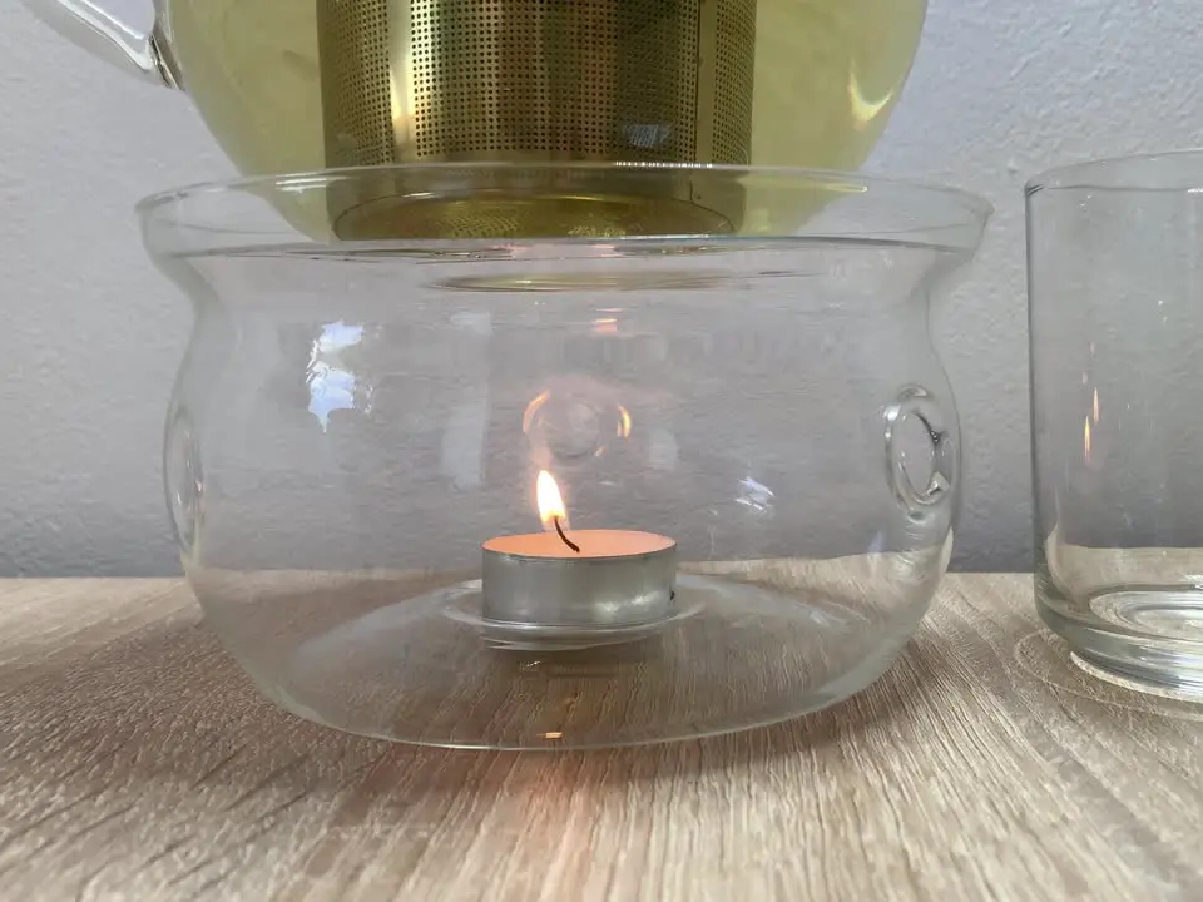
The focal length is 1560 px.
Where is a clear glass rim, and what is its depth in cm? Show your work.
Position in the image: (802, 181)
Edge pixels: (142, 199), (988, 206)
Apparent size = sqrt((988 - 142)**2 + (206 - 199)**2) = 846 px
Actual size ~ 14.4 cm
Depth = focal length * actual size / apparent size = 1560 * 14.4 / 846 = 26.6 cm
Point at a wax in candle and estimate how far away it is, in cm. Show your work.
Position in the image: (583, 541)
Edge pixels: (483, 546), (674, 543)
Apparent size = sqrt((674 - 483)**2 + (546 - 543)**2) = 191 px
Actual size ~ 3.9 cm
Depth = focal length * actual size / apparent size = 1560 * 3.9 / 191 = 31.9 cm
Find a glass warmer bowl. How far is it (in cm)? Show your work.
Position in the image: (563, 440)
Edge pixels: (166, 446), (955, 440)
Apparent size = sqrt((955 - 166)**2 + (446 - 440)**2) = 789 px
Actual size ~ 14.7 cm
Depth = focal length * actual size / apparent size = 1560 * 14.7 / 789 = 29.1 cm
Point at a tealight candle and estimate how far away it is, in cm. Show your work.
Position in the image: (577, 574)
Edge pixels: (483, 570), (674, 578)
Apparent size = sqrt((674 - 483)**2 + (578 - 570)**2) = 191 px
Actual size ~ 3.7 cm
Depth = focal length * actual size / apparent size = 1560 * 3.7 / 191 = 30.2 cm
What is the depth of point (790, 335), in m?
0.29
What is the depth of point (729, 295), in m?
0.29
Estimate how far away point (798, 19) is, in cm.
30.0
